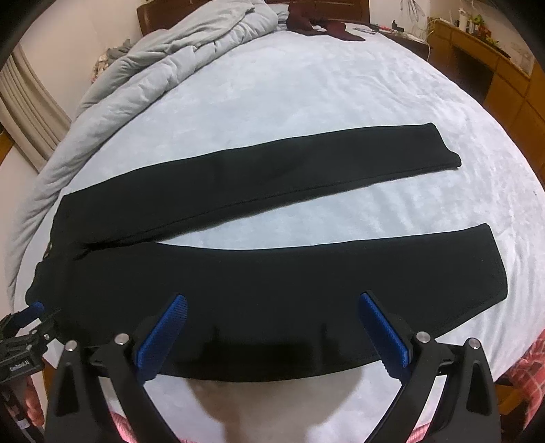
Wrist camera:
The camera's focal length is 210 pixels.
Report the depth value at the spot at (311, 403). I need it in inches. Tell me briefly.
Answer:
About 5.9 inches.
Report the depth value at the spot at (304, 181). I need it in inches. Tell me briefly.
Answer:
About 10.7 inches.
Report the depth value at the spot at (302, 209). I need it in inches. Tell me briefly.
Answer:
About 10.4 inches.
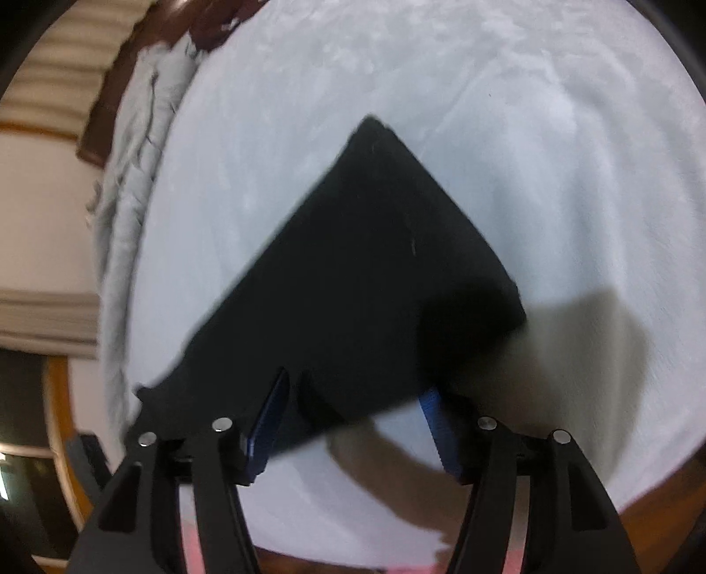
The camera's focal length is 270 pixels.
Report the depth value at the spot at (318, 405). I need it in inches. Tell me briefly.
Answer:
About 5.7 inches.
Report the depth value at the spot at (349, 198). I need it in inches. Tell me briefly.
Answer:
About 5.6 inches.
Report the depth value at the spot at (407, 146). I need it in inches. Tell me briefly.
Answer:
About 4.8 inches.
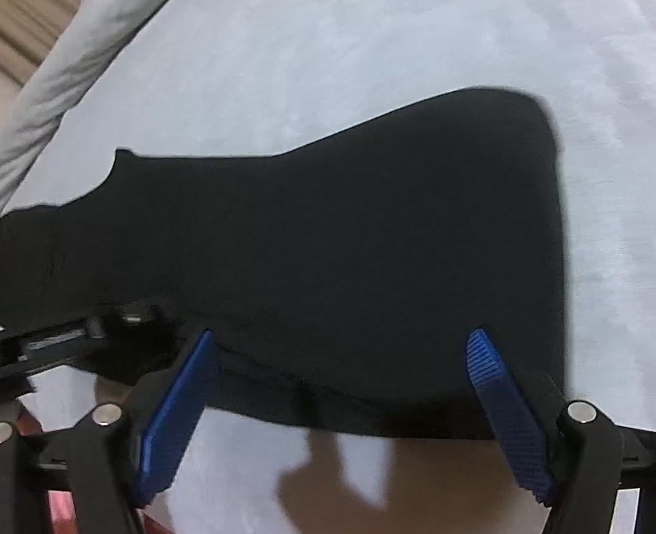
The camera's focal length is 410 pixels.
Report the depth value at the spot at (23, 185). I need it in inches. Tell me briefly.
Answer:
About 25.2 inches.
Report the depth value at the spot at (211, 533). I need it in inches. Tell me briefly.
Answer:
About 8.5 inches.
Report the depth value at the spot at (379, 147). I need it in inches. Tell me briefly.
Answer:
About 8.8 inches.
